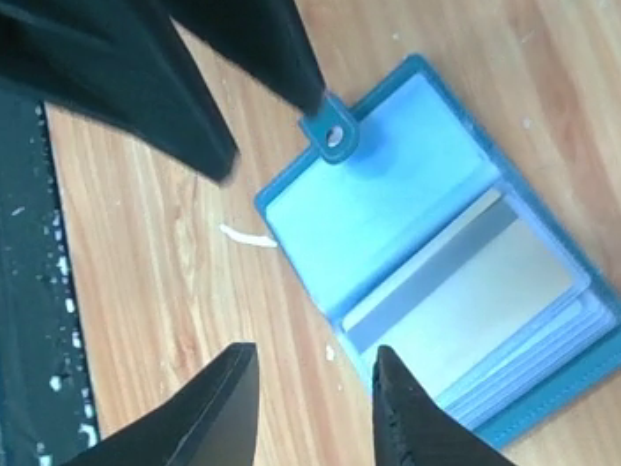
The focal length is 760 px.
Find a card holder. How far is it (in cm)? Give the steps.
Location: (441, 269)
Edges: (344, 159), (551, 411)
Apparent size = √((551 − 344)² + (411 − 159)²) = 326 px
Real size ≈ 13.8 cm
Distance = focal length × real size / apparent size = 760 × 13.8 / 326 = 32.2 cm
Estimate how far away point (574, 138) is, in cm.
30.6
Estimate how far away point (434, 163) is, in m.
0.32
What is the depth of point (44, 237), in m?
0.43
